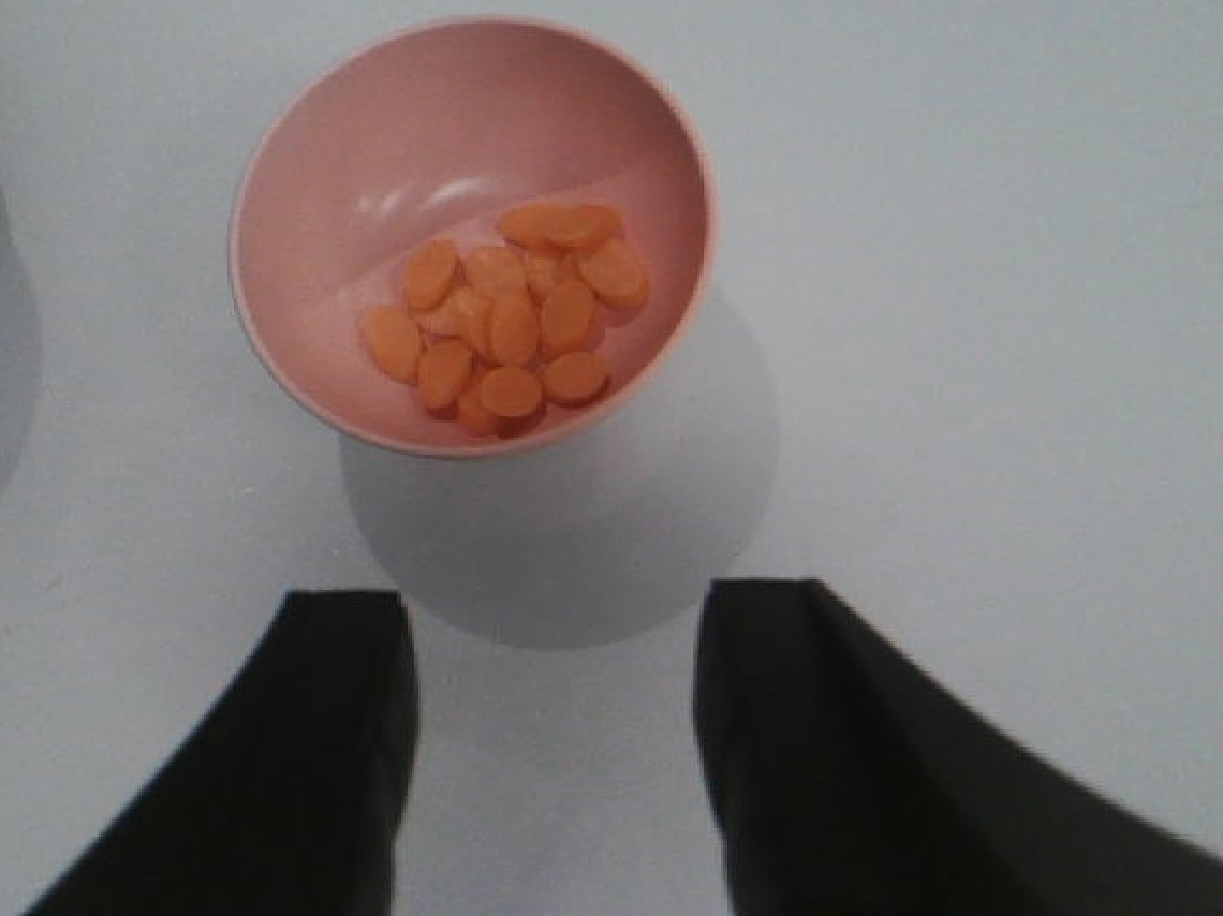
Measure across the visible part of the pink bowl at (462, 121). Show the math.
Real size ~ 14.0 cm
Opposite edges: (230, 264), (714, 210)
Size in the image = sqrt((714 - 230)**2 + (264 - 210)**2) = 487 px
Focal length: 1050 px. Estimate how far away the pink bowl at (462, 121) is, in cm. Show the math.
Depth = focal length * real size / size in the image = 1050 * 14.0 / 487 = 30.2 cm
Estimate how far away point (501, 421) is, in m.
0.31
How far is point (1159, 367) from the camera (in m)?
0.32
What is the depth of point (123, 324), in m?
0.36
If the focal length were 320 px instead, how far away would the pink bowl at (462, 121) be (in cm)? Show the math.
Depth = focal length * real size / size in the image = 320 * 14.0 / 487 = 9.2 cm
